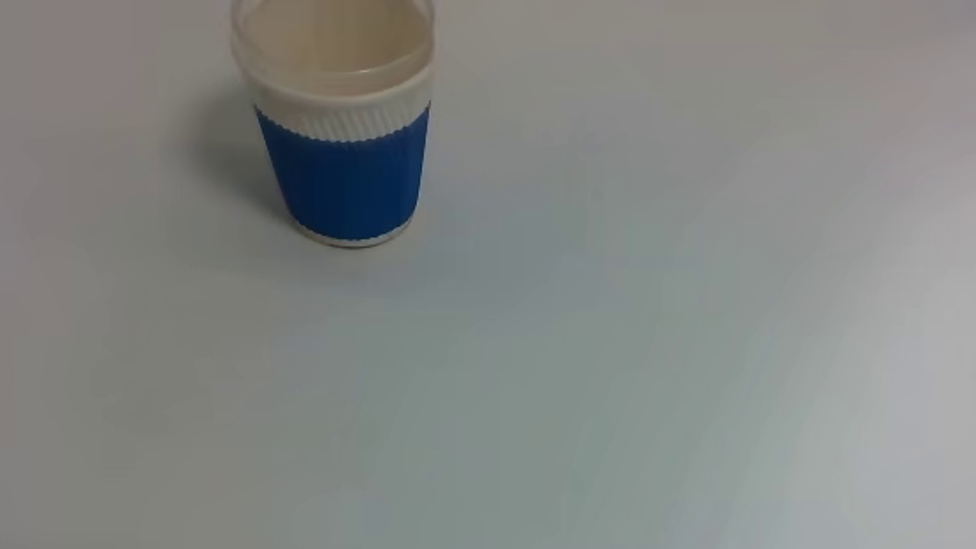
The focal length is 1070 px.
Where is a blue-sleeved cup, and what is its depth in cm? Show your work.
Pixel: (336, 118)
Opposite edges: (259, 122), (428, 122)
Size in the image = 428 − 259 = 169 px
Actual size ≈ 5.2 cm
Depth = focal length × actual size / size in the image = 1070 × 5.2 / 169 = 32.9 cm
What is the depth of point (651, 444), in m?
0.339
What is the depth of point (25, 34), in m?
0.419
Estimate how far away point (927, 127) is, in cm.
45.6
